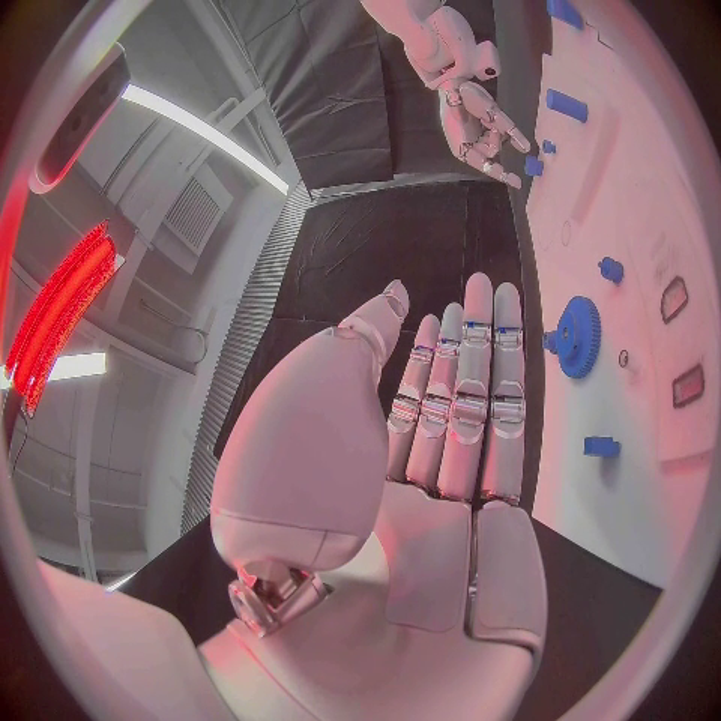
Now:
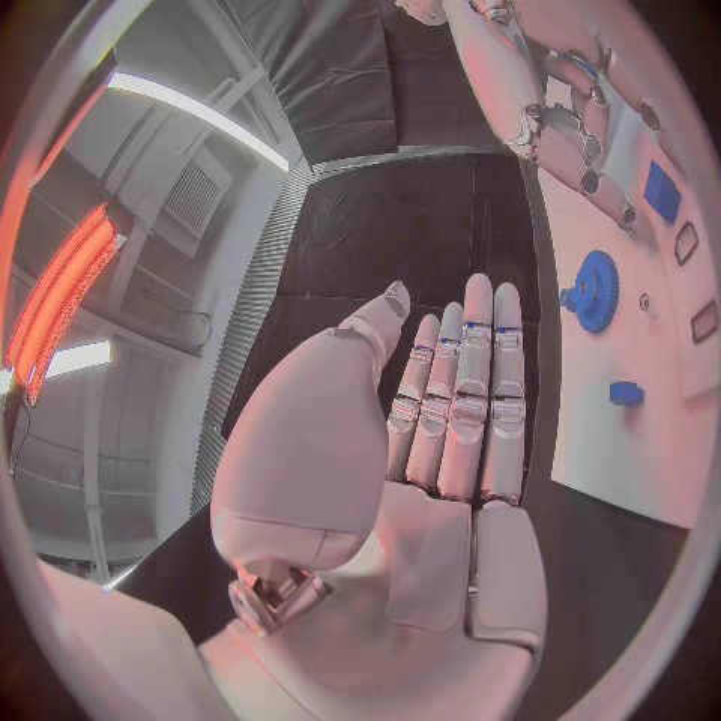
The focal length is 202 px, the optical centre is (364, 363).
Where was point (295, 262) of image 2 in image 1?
[291, 285]
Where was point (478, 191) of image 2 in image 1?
[470, 219]
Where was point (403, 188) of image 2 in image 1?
[397, 216]
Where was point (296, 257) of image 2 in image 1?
[293, 280]
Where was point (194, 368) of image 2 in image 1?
[188, 385]
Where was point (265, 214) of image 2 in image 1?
[263, 235]
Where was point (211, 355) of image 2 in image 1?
[205, 373]
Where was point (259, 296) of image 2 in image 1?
[255, 317]
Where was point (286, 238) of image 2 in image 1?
[283, 260]
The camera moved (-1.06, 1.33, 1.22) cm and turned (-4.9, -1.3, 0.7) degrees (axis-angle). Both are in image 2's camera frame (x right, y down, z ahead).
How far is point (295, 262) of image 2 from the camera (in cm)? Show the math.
Match in image 1: (291, 285)
Lens distortion: too large to triangulate
Depth by eye ≈ 108.0 cm
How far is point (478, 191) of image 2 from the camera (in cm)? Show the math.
Match in image 1: (470, 219)
Lens distortion: too large to triangulate
Depth by eye ≈ 70.2 cm
